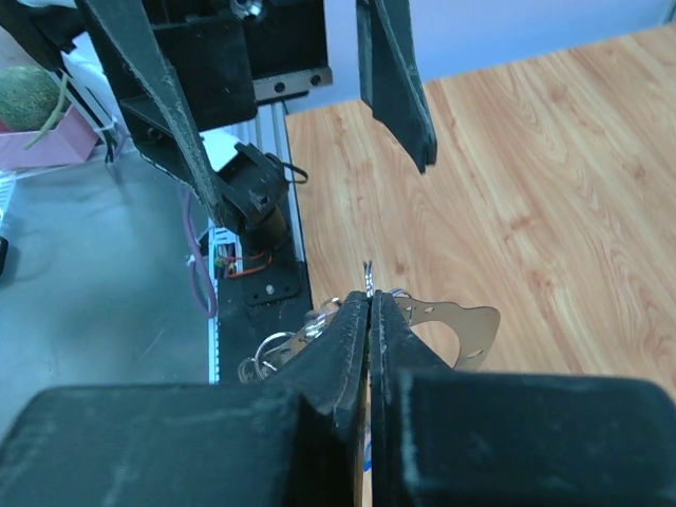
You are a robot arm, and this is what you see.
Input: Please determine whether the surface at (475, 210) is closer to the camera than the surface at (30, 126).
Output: Yes
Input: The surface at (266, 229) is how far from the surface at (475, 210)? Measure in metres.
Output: 0.274
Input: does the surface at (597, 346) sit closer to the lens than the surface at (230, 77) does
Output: No
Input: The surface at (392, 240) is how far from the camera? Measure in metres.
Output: 0.594
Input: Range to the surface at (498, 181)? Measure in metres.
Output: 0.614
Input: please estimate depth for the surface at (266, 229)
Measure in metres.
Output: 0.572
